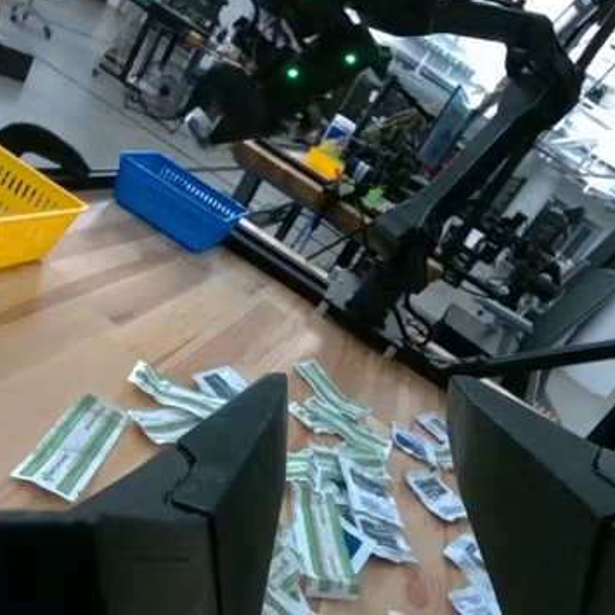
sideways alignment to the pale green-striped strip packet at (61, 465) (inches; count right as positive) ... -5.9
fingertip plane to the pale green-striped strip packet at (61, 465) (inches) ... 6.2
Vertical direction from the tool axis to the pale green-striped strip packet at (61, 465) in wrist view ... down
